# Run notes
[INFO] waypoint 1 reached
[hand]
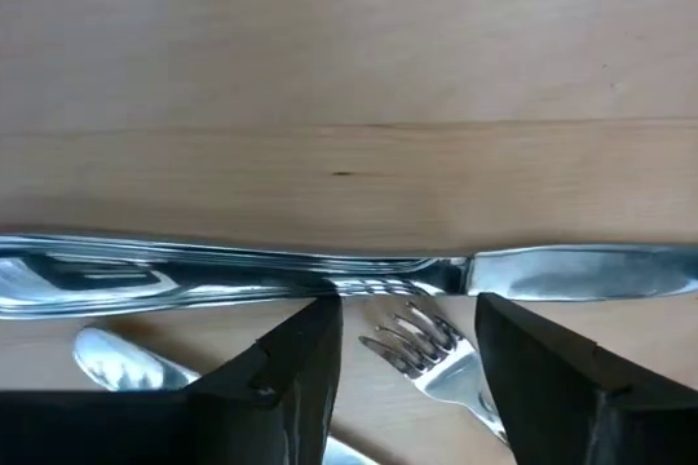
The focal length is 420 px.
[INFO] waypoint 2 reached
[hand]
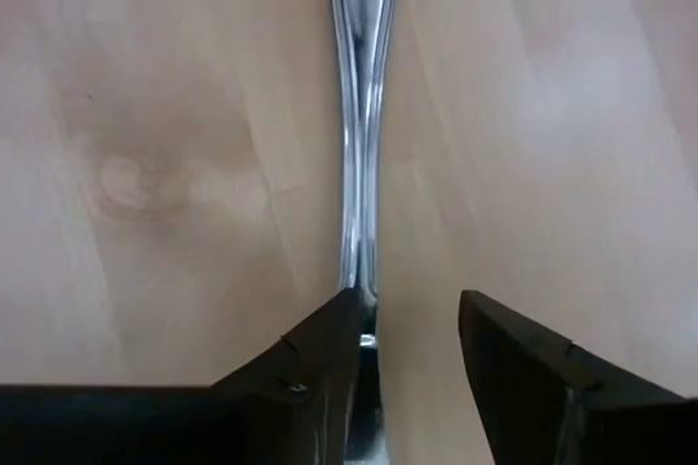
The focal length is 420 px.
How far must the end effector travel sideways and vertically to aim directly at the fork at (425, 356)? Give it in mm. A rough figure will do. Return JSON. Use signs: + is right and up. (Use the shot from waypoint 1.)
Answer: {"right_mm": 10, "up_mm": -19}
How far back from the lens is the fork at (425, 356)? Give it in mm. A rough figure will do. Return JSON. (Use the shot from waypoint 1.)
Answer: {"answer_mm": 121}
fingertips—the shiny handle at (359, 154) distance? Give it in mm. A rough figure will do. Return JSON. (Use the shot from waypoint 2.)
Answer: {"answer_mm": 44}
